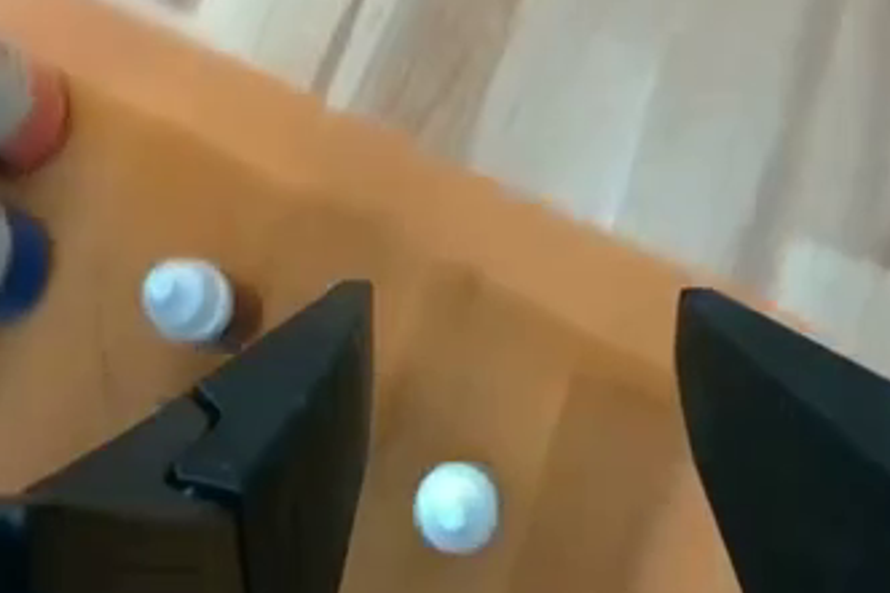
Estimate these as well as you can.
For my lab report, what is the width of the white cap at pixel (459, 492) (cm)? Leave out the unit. 1.7
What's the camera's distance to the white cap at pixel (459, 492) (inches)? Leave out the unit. 6.9
